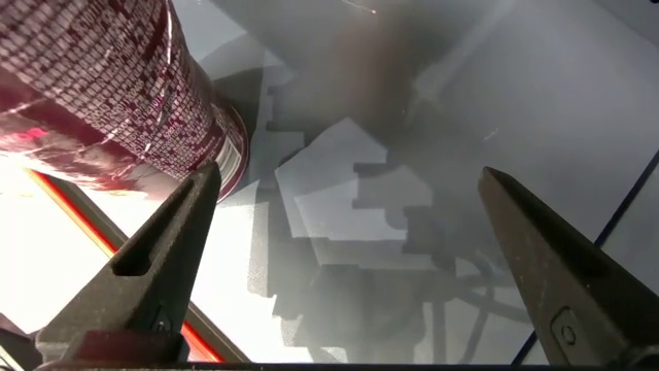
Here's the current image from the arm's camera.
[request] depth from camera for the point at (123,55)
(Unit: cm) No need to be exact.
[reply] Around 7 cm.
